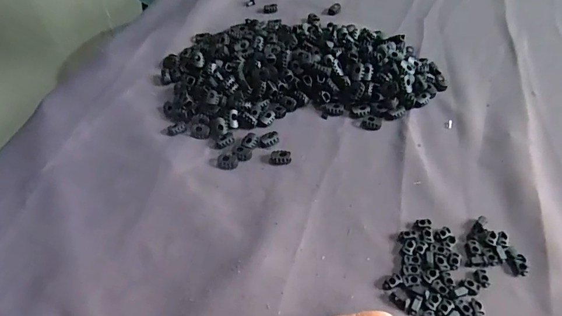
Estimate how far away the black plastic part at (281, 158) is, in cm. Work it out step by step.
Edge pixels: (269, 158), (291, 158)
Actual size ≈ 2.4 cm
Size in pixels = 291 - 269 = 22 px
Focal length ≈ 400 px
Distance = focal length · actual size / size in pixels = 400 · 2.4 / 22 = 43.6 cm
